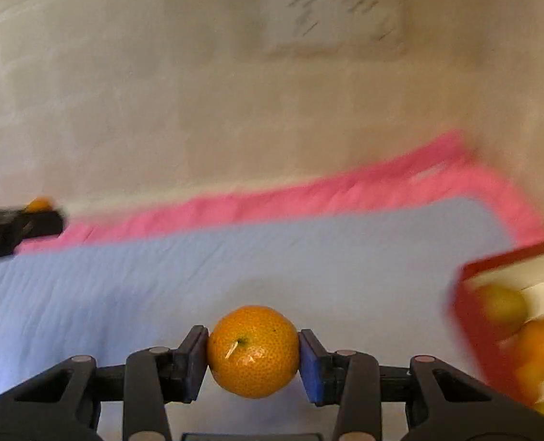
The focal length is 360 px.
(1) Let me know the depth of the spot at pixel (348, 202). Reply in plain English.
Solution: Estimated at 48.6 centimetres.
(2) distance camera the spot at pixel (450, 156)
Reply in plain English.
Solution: Depth: 48.4 centimetres.
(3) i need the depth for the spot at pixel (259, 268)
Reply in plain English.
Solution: Its depth is about 41.9 centimetres.
